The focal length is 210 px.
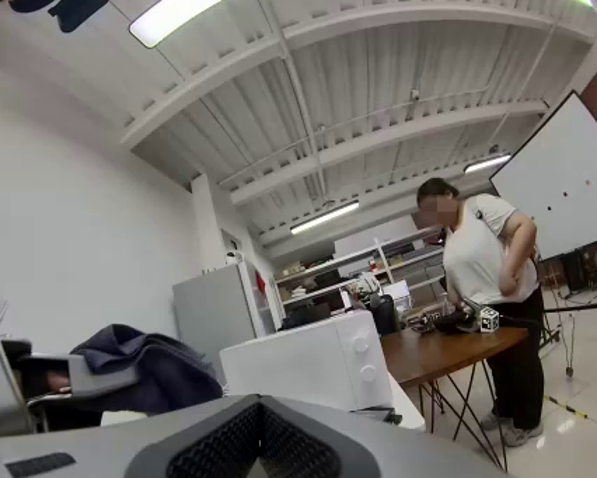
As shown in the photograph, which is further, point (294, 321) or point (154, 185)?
point (294, 321)

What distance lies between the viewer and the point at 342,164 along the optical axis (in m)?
3.209

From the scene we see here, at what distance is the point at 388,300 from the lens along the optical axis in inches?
81.28

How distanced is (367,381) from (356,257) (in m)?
3.555

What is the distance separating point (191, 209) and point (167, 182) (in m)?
0.385

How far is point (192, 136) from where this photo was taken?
190.5 cm

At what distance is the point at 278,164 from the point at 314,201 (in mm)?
1285

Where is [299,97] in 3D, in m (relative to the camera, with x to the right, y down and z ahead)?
(0.038, -1.189, 1.698)

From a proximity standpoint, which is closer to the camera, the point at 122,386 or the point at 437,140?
the point at 122,386

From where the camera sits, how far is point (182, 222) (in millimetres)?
1875

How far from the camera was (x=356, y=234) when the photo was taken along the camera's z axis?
458.2 cm

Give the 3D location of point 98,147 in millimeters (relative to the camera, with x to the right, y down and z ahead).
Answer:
(-1390, -758, 1128)

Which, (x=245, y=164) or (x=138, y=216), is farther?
(x=245, y=164)

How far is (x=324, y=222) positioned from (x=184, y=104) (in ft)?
11.175

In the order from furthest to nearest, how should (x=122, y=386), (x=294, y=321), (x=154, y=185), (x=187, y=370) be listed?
1. (x=294, y=321)
2. (x=154, y=185)
3. (x=187, y=370)
4. (x=122, y=386)

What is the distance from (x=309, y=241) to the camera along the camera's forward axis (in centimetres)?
439.2

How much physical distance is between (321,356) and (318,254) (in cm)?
442.1

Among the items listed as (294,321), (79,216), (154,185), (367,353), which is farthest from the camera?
(294,321)

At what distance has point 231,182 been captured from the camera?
2.740 meters

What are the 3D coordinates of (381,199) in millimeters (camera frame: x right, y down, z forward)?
(1636, -796, 4213)

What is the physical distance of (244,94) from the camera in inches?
69.38

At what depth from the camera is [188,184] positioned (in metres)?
2.409

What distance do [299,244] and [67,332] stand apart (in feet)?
13.170
